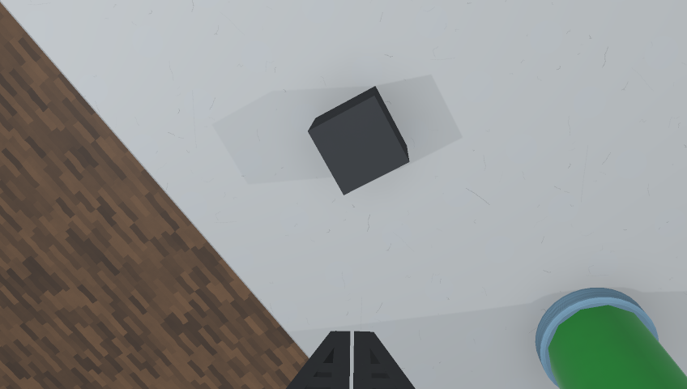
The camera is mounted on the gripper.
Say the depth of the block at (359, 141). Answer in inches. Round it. Approximately 16 in.
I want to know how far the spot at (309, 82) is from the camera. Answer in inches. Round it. Approximately 18 in.
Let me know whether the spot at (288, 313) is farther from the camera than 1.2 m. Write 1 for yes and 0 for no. 0
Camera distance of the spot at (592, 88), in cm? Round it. Approximately 44 cm.
